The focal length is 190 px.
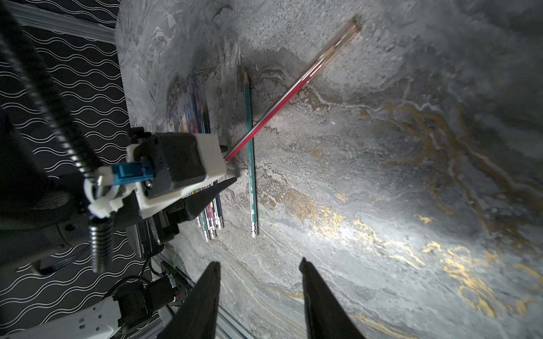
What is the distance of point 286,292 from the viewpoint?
216mm

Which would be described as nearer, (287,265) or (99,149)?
(287,265)

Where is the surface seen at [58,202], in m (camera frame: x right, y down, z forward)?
(-0.175, 0.029, 0.162)

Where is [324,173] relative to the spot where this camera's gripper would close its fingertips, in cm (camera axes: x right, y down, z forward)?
(5.2, -4.5, 6.7)

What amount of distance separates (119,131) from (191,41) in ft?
1.929

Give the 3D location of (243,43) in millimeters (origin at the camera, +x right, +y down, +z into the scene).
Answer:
(-22, -126, 211)

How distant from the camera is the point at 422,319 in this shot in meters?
0.126

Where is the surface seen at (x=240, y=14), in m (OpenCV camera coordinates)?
(-0.024, -0.154, 0.207)

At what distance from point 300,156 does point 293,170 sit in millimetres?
16

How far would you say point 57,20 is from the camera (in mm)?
591

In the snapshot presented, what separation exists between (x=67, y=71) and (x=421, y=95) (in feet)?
3.027

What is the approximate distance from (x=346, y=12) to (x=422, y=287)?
18.0 cm

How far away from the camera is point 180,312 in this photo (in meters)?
0.064

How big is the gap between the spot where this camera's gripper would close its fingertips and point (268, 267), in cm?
15.3

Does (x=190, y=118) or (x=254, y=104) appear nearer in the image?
(x=254, y=104)

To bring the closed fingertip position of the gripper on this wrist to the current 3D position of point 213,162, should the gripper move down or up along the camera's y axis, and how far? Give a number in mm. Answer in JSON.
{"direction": "up", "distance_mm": 53}

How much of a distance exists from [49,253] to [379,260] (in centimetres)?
28.6

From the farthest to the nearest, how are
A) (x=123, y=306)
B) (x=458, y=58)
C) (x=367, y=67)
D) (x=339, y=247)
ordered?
(x=123, y=306) → (x=339, y=247) → (x=367, y=67) → (x=458, y=58)

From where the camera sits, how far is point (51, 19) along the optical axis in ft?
1.912

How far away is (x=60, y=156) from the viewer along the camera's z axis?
590mm

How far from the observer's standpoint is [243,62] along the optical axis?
0.215 m

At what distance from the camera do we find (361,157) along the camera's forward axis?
139 millimetres

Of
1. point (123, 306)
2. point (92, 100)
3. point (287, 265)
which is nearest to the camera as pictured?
point (287, 265)

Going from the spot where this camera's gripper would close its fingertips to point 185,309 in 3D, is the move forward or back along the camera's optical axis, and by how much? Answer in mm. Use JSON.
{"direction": "back", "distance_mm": 30}

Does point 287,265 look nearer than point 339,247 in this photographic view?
No

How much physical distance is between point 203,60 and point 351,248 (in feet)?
0.929

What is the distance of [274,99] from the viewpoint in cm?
19.0
